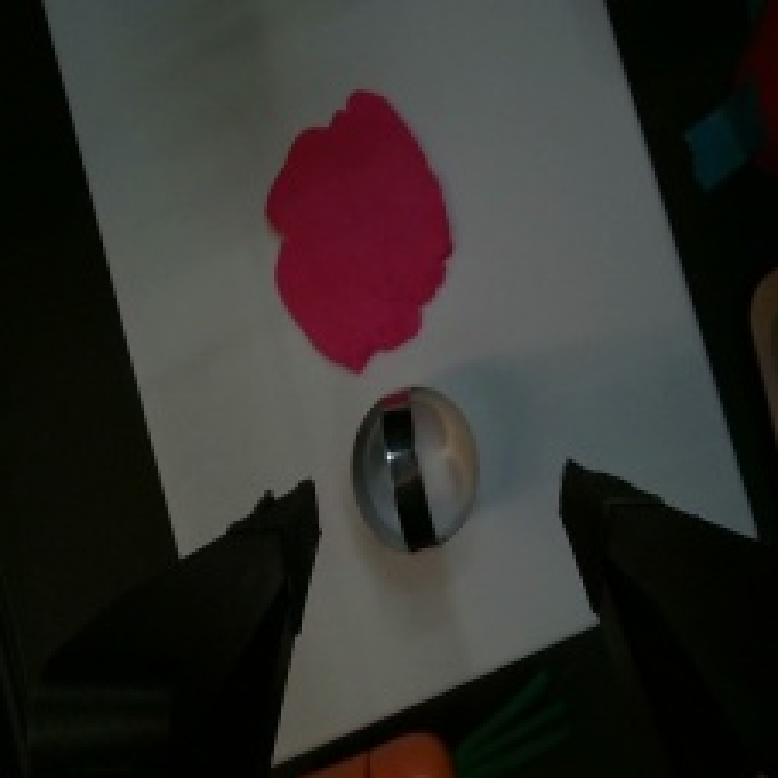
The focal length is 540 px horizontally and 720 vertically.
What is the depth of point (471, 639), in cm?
25.4
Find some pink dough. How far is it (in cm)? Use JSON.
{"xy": [358, 207], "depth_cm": 26.1}
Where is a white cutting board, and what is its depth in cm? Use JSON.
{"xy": [563, 323], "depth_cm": 25.6}
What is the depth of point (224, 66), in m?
0.268
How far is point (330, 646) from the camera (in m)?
0.257
